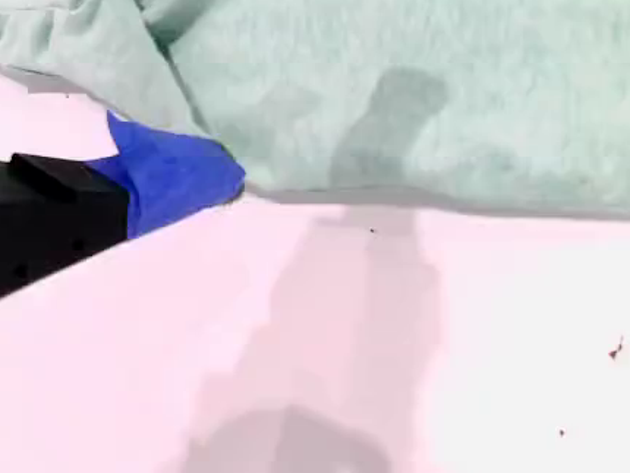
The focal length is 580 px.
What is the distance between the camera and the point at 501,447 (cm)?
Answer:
About 11.0 centimeters.
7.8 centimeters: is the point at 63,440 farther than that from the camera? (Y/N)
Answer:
Y.
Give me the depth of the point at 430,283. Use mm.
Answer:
Around 124 millimeters.
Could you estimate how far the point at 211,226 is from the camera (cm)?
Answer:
The point at 211,226 sits about 16.1 centimeters away.
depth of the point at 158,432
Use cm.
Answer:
It's roughly 15.2 centimeters from the lens.
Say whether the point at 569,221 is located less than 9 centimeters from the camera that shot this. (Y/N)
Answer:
N.
